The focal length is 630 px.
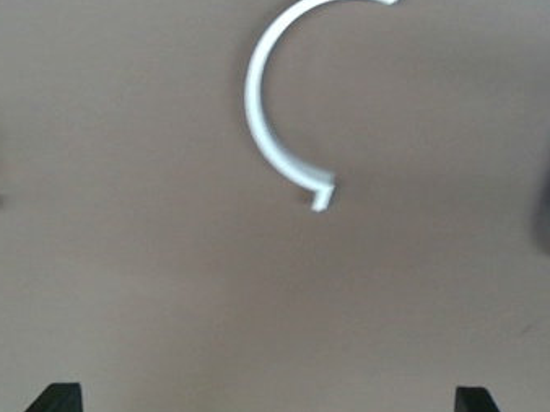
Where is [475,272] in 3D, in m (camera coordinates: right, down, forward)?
(0.185, 0.061, 0.575)

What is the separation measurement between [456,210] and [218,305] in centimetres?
23.1

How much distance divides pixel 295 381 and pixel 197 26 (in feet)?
1.135

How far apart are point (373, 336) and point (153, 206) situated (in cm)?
23.9

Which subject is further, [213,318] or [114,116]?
[213,318]

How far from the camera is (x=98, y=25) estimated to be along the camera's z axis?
1.616 feet

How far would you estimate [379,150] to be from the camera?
1.738ft

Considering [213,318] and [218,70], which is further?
[213,318]

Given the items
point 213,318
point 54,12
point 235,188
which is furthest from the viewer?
point 213,318

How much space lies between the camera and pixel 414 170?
537mm

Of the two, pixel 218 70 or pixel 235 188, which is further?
pixel 235 188

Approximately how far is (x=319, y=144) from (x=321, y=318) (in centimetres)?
17.0

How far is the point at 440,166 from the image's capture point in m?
0.535

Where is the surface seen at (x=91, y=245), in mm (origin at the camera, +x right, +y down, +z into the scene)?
(-160, 34, 564)

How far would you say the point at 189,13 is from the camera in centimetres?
48.8

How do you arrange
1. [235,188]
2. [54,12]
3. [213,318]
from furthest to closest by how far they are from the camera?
[213,318] > [235,188] > [54,12]

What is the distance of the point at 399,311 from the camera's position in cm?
59.0

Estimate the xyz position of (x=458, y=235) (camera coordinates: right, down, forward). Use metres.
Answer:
(0.165, 0.026, 0.560)

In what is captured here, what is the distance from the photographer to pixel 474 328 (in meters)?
0.598

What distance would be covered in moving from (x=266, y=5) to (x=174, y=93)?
102 millimetres

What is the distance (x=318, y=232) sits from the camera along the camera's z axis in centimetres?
55.9

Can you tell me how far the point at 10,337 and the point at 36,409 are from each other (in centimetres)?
50.7

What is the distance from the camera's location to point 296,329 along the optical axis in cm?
59.8
